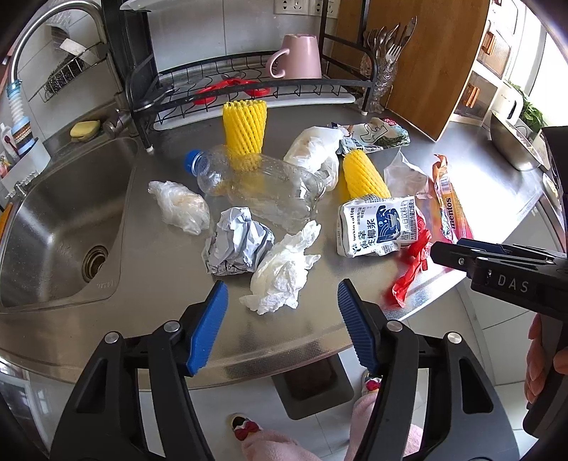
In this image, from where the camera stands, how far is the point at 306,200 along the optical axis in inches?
7.17

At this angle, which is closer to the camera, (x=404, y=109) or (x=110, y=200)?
(x=404, y=109)

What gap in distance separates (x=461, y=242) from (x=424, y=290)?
6.4cm

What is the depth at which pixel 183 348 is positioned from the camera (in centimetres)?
6.5

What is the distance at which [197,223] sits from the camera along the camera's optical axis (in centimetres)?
20.6

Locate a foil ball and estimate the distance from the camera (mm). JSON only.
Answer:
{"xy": [236, 245], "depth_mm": 164}

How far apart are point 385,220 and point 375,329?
0.462 ft

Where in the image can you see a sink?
[60, 220]

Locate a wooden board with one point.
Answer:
(422, 53)

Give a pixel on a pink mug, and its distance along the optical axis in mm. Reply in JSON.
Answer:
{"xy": [298, 57], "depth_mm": 312}

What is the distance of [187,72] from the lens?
37.9 centimetres

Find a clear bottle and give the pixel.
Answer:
(259, 188)

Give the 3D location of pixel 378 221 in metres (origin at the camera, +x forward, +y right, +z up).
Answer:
(0.191, 0.089, 0.007)

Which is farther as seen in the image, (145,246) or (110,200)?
(110,200)

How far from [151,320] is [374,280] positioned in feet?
0.718

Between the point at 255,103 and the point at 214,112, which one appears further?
the point at 214,112

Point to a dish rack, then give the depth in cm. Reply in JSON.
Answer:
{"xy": [249, 85], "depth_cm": 26.1}

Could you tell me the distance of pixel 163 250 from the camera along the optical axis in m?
0.205

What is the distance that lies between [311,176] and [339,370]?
1.954ft

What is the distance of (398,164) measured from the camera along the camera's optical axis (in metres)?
0.235

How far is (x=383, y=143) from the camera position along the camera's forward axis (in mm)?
284

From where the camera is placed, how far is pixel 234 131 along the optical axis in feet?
0.704

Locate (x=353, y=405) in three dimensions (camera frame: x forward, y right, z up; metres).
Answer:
(0.645, 0.286, -0.732)
